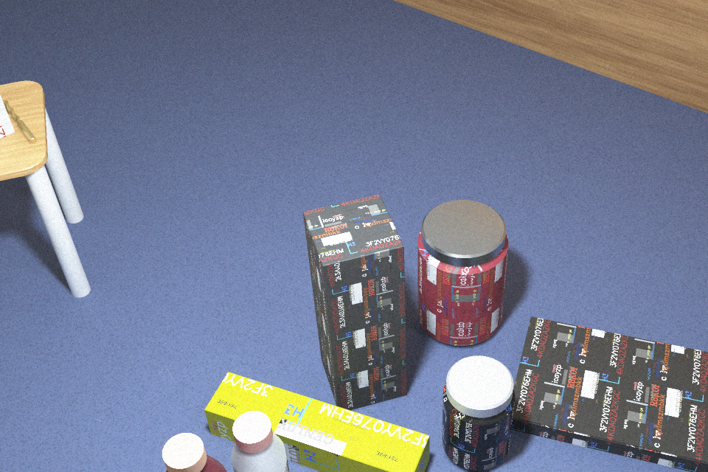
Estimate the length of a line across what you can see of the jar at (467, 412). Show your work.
Real span ≈ 5.9 cm
Endpoints: (442, 412), (513, 413)
Span in pixels = √((513 - 442)² + (413 - 412)²) = 71 px
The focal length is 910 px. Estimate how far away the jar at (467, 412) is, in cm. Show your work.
Distance = focal length · real span / span in pixels = 910 · 5.9 / 71 = 75.6 cm
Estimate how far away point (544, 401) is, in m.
0.837
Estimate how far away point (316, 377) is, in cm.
89.2
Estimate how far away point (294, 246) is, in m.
1.025
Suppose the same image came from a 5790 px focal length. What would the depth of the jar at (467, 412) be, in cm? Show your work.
Distance = focal length · real span / span in pixels = 5790 · 5.9 / 71 = 481.1 cm
